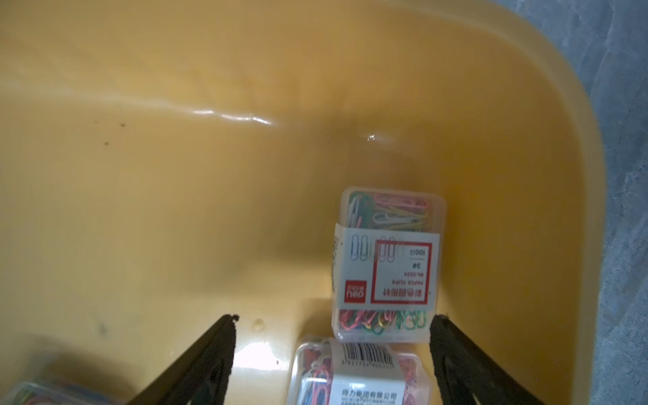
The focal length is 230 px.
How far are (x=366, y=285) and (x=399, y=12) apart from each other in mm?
96

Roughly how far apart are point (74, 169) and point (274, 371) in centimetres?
14.1

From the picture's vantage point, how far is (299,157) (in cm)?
12.6

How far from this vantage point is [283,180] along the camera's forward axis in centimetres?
12.5

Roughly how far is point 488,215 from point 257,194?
4.41 inches

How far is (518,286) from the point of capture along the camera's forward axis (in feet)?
0.280

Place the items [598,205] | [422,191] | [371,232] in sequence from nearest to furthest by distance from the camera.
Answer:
1. [598,205]
2. [371,232]
3. [422,191]

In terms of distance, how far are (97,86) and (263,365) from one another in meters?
0.159

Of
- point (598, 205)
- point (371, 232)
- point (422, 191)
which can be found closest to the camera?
point (598, 205)

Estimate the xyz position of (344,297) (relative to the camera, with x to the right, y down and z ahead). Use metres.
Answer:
(0.007, 0.042, 0.105)

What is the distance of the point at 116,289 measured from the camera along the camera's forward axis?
0.116 metres

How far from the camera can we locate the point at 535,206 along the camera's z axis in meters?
0.081

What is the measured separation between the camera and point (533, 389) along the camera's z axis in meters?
0.078

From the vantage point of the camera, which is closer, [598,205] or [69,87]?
[598,205]

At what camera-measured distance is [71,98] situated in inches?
4.39

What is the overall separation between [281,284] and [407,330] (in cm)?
6.8

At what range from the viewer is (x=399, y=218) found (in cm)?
10.9

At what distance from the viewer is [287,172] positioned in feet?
0.412

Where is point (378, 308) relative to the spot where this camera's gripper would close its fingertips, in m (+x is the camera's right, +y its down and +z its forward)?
(0.023, -0.003, 0.012)

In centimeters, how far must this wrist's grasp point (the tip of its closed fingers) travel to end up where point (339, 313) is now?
1.2

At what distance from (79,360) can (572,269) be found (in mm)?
213

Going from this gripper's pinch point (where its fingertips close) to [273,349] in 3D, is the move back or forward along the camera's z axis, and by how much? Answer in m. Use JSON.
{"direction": "forward", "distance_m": 0.031}

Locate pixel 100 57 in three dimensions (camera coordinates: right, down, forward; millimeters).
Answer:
(-102, -60, 101)

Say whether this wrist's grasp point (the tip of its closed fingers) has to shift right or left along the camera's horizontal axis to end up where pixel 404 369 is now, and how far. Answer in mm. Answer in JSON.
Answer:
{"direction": "right", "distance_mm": 38}

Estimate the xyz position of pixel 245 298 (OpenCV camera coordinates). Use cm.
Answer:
(-4.6, 5.0, 12.4)

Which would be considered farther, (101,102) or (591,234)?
(101,102)

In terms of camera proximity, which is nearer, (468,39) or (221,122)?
(468,39)
